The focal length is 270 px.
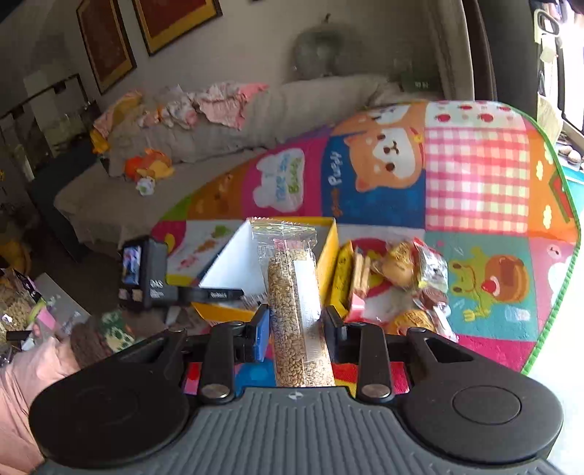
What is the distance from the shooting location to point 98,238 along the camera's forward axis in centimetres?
144.2

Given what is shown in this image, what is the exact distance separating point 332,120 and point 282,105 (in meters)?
0.240

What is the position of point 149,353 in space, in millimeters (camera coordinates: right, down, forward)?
(-47, 34, 74)

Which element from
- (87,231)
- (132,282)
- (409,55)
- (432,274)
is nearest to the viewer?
(132,282)

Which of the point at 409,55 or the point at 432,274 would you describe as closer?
the point at 432,274

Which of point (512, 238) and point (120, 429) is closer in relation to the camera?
point (120, 429)

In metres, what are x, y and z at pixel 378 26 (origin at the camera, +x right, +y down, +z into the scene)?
(0.351, -0.946, 0.863)

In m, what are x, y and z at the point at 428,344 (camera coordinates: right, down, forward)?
(0.044, 0.033, 0.080)

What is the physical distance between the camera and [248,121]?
1.186 m

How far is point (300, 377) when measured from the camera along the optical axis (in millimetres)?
111

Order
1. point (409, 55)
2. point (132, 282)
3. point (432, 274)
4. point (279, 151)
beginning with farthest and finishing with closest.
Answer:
point (409, 55) > point (279, 151) > point (432, 274) > point (132, 282)

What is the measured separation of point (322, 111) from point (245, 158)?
42.8 centimetres

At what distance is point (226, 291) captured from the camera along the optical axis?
35.5 cm

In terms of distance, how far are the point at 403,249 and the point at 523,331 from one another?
218 mm

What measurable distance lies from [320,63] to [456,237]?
1.014 m

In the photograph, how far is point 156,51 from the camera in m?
1.313

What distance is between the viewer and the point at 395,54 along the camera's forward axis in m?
0.922

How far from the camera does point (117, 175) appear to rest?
1805 mm

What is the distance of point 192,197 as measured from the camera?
73.1 cm

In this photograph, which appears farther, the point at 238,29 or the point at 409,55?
the point at 238,29

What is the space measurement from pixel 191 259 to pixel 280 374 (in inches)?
20.44

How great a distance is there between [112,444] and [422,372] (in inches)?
3.05

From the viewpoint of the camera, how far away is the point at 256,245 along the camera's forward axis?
1.607ft
